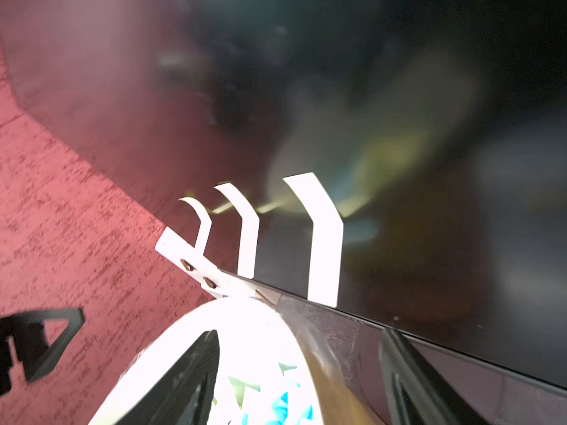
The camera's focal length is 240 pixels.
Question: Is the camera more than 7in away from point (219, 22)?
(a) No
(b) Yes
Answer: (a) No

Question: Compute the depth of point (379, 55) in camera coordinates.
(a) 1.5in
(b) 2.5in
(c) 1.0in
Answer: (b) 2.5in

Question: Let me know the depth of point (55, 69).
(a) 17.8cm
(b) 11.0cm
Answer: (a) 17.8cm

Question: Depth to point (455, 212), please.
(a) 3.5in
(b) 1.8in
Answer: (a) 3.5in

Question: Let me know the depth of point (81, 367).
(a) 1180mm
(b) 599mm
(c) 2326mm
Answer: (b) 599mm

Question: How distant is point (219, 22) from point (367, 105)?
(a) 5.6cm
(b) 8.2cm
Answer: (a) 5.6cm

